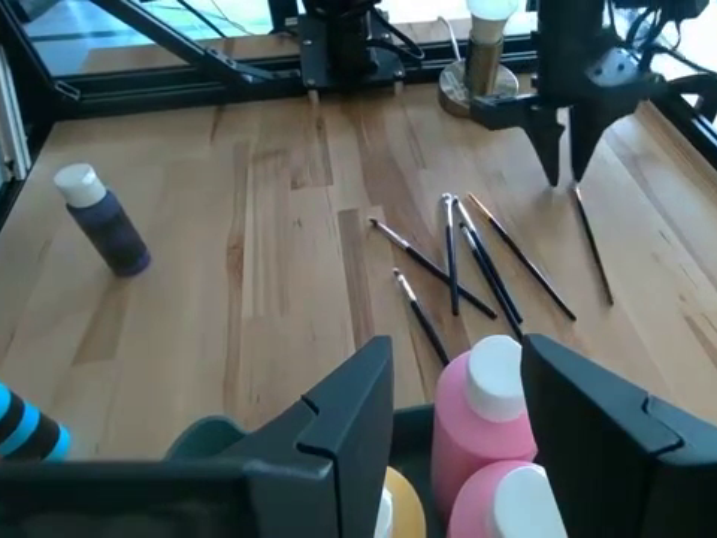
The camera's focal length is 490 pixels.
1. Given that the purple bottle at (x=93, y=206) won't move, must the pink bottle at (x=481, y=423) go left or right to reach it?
left
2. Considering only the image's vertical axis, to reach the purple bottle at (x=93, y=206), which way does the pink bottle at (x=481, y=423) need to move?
up
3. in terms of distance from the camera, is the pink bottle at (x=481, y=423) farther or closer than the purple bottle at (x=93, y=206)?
closer
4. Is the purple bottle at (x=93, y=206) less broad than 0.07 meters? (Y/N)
Y
